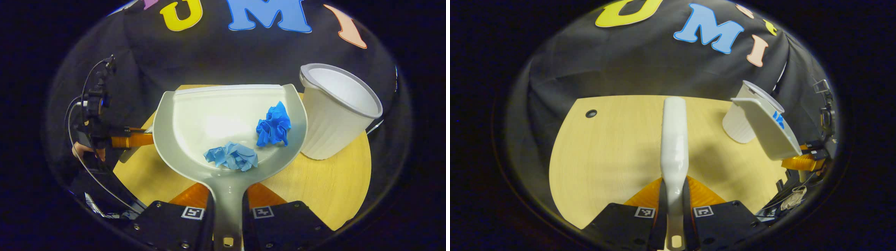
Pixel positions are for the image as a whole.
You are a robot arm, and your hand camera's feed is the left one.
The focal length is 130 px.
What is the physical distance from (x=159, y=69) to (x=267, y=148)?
822mm

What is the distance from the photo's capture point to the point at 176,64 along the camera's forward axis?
58.3cm

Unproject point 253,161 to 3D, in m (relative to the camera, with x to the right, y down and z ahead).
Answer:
(0.039, 0.051, 0.144)

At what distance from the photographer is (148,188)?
0.343 metres

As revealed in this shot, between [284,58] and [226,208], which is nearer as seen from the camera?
[226,208]

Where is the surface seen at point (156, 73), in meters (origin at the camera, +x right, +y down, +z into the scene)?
(-0.470, -0.411, 0.683)

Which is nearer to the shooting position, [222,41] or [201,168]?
[201,168]

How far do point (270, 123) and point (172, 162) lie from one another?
0.449 ft

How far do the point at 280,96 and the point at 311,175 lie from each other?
12.34 inches

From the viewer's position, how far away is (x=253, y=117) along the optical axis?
0.168 m

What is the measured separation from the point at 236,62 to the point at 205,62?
0.156m

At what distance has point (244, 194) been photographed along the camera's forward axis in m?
0.096

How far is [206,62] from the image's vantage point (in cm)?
51.5

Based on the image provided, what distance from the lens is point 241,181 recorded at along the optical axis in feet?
0.394

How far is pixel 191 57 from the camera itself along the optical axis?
20.22 inches

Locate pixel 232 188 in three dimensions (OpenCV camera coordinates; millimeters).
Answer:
(9, 74, 112)

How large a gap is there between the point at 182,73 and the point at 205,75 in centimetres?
15.6

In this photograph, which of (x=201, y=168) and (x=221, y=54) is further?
(x=221, y=54)

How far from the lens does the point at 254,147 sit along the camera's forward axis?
158mm

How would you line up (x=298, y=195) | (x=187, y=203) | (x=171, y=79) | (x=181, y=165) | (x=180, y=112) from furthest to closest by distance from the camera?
(x=171, y=79) → (x=298, y=195) → (x=180, y=112) → (x=181, y=165) → (x=187, y=203)

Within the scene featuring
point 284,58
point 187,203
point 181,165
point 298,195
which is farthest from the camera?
point 284,58

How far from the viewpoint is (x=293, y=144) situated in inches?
5.07

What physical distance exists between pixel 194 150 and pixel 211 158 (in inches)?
1.18
